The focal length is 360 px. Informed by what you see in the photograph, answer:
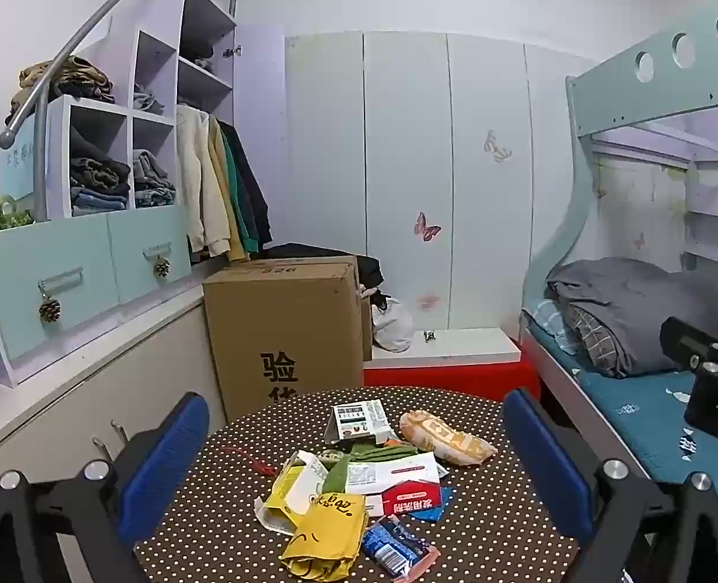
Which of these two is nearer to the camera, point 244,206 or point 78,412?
point 78,412

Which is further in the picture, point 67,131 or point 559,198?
point 559,198

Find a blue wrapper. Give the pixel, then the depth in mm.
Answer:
(398, 547), 279 mm

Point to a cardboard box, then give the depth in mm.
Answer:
[287, 334], 1012 mm

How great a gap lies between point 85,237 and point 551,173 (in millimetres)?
1832

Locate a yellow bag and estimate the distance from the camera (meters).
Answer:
(325, 541), 0.267 meters

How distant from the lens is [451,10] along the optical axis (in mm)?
1329

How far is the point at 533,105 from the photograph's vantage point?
1414 mm

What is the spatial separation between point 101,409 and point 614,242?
2.170m

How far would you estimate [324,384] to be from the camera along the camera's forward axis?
3.454ft

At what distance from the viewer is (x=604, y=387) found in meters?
0.979

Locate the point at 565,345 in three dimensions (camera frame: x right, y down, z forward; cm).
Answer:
(85.5, 22.2, 129.5)

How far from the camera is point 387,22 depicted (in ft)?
4.510

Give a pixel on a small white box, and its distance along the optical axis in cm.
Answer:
(357, 421), 44.9 cm

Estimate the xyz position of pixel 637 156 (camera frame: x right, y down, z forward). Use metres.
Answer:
(1.481, -0.715, 1.374)

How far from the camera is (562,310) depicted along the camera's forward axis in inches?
55.20

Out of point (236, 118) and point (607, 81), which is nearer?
point (607, 81)

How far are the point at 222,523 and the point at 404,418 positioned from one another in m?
0.270

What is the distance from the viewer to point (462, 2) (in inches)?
51.48

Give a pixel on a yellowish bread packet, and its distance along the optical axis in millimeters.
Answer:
[448,436], 421 millimeters

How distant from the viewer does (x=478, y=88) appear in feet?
4.678

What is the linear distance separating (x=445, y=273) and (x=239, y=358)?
103.3 centimetres
